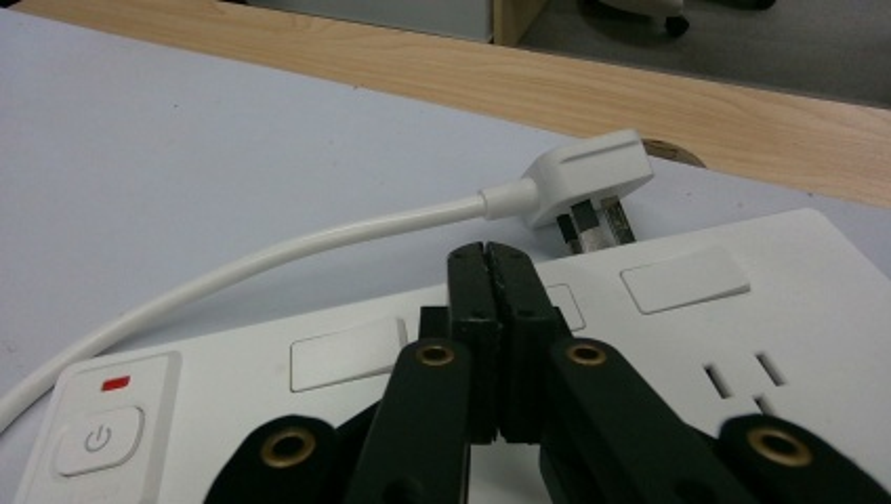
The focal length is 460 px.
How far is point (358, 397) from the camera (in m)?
0.105
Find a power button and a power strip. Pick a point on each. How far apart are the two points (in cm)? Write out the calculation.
Power button: at (99, 439), depth ≈ 10.3 cm
Power strip: at (740, 309), depth ≈ 11.2 cm
Offset in the image plane ≈ 15.4 cm
Depth offset = 11.2 - 10.3 = 0.9 cm
Straight-line distance = √(offset in the image plane² + depth offset²) = √(15.4² + 0.9²) = 15.4 cm
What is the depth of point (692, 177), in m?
0.175
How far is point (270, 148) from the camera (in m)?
0.210
